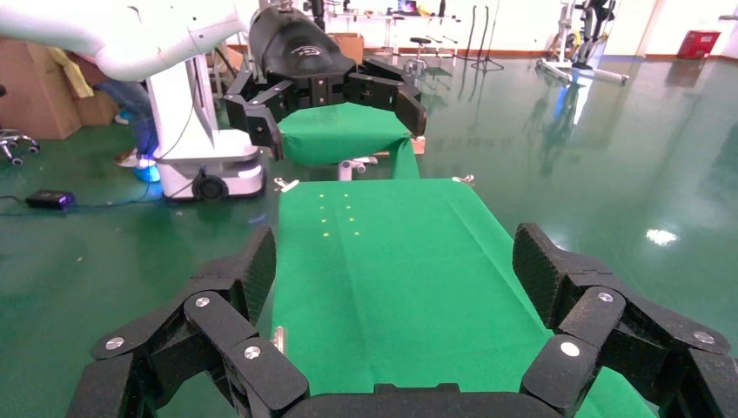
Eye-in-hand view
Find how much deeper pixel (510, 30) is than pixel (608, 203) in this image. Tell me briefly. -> Close to 8.3 feet.
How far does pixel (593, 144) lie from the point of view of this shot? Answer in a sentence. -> That's 9.2 feet.
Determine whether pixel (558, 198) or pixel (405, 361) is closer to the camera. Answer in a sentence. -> It's pixel (405, 361).
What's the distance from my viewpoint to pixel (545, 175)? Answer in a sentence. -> I'd estimate 8.0 feet.
